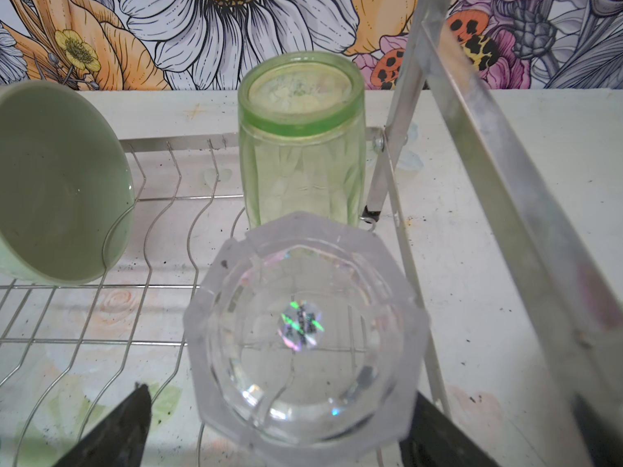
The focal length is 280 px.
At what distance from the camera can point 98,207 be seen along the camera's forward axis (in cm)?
19.6

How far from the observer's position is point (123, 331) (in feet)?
0.68

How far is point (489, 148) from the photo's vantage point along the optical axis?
102mm

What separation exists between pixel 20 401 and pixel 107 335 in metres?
0.07

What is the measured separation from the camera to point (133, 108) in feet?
1.26

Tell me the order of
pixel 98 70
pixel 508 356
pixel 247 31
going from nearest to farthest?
pixel 508 356, pixel 247 31, pixel 98 70

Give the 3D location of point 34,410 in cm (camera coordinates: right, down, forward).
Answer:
(-20.5, 12.2, 17.1)

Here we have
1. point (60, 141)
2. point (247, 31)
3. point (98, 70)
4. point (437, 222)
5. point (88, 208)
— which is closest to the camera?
point (60, 141)

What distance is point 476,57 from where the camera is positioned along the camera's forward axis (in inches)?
15.95

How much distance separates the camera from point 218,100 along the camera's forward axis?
15.45 inches

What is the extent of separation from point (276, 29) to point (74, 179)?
0.32 metres

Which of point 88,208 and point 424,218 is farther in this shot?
point 424,218

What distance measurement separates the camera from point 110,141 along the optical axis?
0.20 metres

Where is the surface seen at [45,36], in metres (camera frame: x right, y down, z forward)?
(-0.412, -0.286, 0.385)

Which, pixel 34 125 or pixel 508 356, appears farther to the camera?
pixel 508 356

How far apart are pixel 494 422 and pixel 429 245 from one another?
0.417ft

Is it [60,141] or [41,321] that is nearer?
[60,141]

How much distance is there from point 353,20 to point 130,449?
1.451 feet

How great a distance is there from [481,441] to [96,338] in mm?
285

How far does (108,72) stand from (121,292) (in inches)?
15.58

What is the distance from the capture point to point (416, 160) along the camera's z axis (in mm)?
326

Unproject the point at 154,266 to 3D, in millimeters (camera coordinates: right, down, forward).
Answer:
(-147, 30, 239)

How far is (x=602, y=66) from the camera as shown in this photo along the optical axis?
1.353ft
